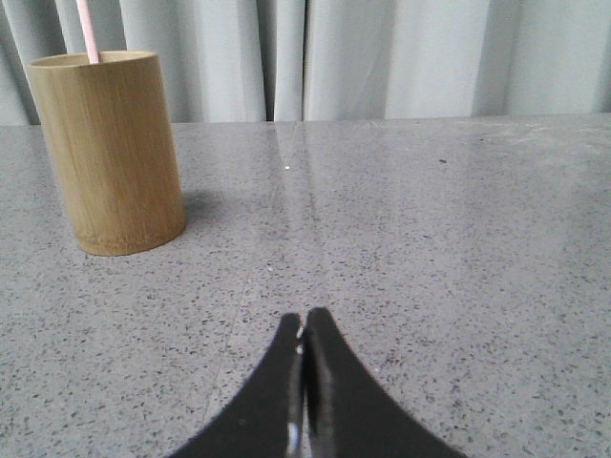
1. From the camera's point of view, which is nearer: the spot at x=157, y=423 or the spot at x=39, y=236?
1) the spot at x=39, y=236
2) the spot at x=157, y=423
2) the spot at x=157, y=423
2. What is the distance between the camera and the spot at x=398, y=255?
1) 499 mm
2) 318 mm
2) 318 mm
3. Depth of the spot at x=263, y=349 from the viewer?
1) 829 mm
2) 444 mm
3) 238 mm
3) 238 mm
